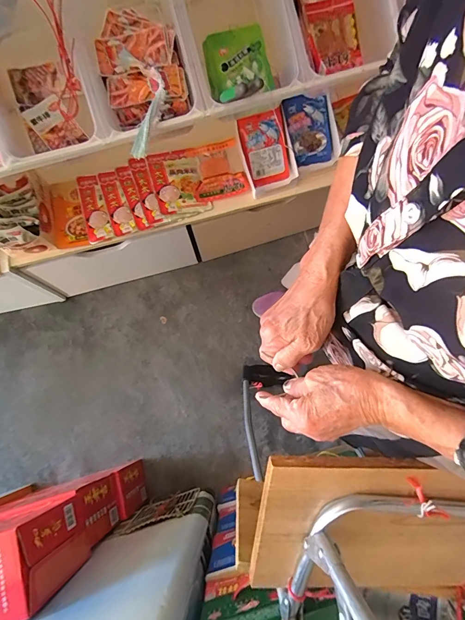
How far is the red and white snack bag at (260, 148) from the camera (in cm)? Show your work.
Edges: (257, 114), (275, 183)
Physical size: about 19.0 cm
Size in the image = sqrt((275 - 257)^2 + (183 - 114)^2) = 71 px
Focal length: about 350 px
Depth = focal length * physical size / size in the image = 350 * 19.0 / 71 = 93.7 cm
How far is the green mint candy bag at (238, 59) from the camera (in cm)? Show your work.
Edges: (228, 29), (245, 98)
Physical size: about 15.3 cm
Size in the image = sqrt((245 - 228)^2 + (98 - 29)^2) = 71 px
Depth = focal length * physical size / size in the image = 350 * 15.3 / 71 = 75.4 cm
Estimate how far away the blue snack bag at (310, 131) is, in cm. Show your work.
Edges: (302, 95), (316, 164)
Physical size: about 19.0 cm
Size in the image = sqrt((316 - 302)^2 + (164 - 95)^2) = 70 px
Depth = focal length * physical size / size in the image = 350 * 19.0 / 70 = 95.0 cm
